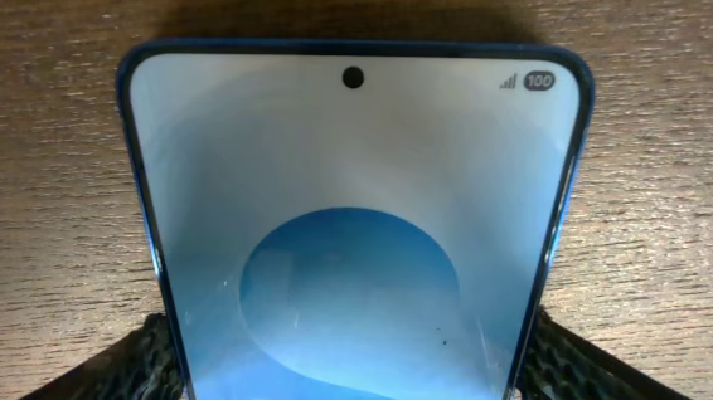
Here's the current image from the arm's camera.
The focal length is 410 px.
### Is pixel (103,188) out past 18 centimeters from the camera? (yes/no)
No

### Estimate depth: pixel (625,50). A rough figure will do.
~7 centimeters

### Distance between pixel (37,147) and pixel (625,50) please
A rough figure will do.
~11 centimeters

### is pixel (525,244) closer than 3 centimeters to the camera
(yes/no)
No

